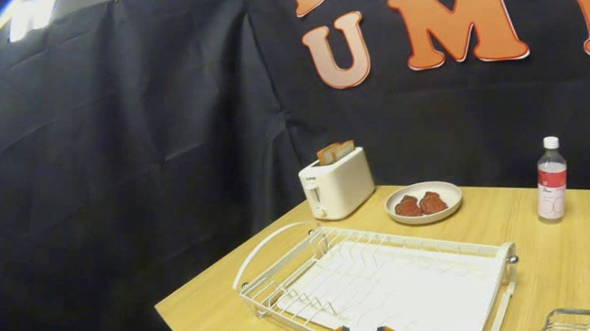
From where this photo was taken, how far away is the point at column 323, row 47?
In camera coordinates, the point at column 323, row 47 has a depth of 95.4 centimeters.
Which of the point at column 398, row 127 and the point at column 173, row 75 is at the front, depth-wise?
Of the point at column 398, row 127 and the point at column 173, row 75, the lower depth value goes to the point at column 398, row 127.
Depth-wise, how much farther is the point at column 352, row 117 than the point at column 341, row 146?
Along the optical axis, the point at column 352, row 117 is offset behind the point at column 341, row 146 by 18.5 centimeters.
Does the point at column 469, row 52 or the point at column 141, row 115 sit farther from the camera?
Between the point at column 469, row 52 and the point at column 141, row 115, the one lying at greater depth is the point at column 141, row 115.
